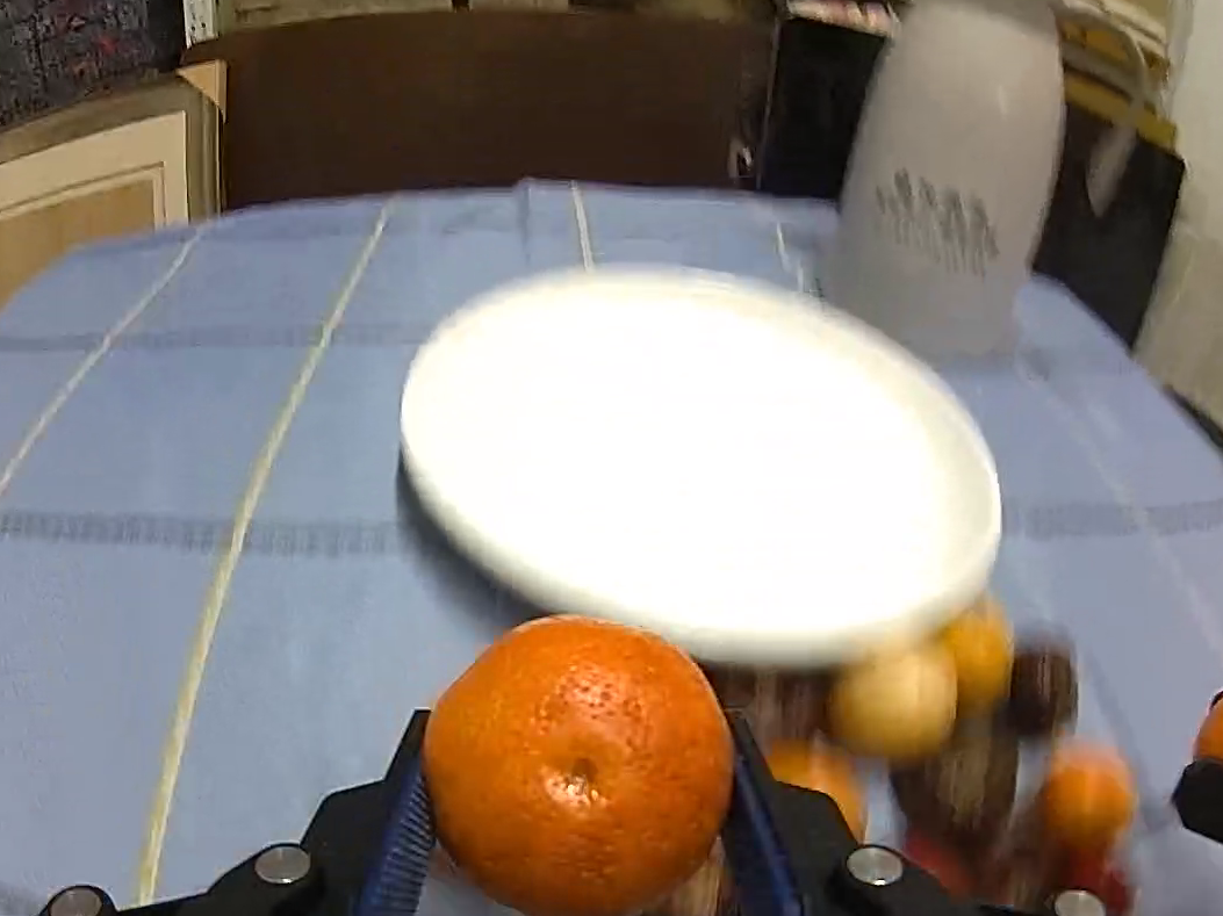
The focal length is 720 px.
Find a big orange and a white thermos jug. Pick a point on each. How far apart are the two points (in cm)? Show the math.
Big orange: pixel (576, 756), depth: about 8.8 cm
White thermos jug: pixel (950, 174), depth: about 33.8 cm
Offset across the image: about 33.5 cm
Depth offset = 33.8 - 8.8 = 25.0 cm
Straight-line distance = sqrt(offset across the image^2 + depth offset^2) = sqrt(33.5^2 + 25.0^2) = 41.8 cm
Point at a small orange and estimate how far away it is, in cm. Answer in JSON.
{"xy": [821, 762], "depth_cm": 18.4}
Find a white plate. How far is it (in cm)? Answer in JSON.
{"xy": [712, 463], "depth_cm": 31.1}
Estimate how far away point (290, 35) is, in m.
0.820
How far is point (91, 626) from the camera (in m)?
0.229
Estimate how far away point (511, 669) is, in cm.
9.8
